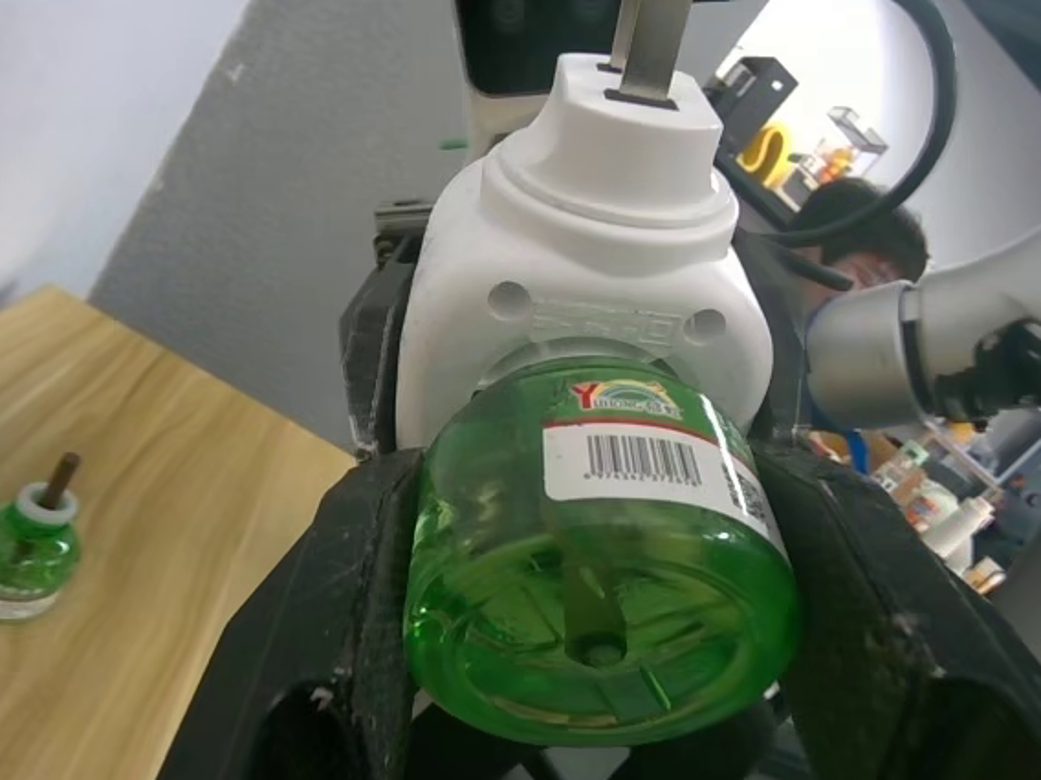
Q1. Teleop here, how wide is the bottle at 602,535 so I can set the jaws, in millimetres?
A1. 38 millimeters

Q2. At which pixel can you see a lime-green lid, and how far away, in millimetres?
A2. Not in this picture

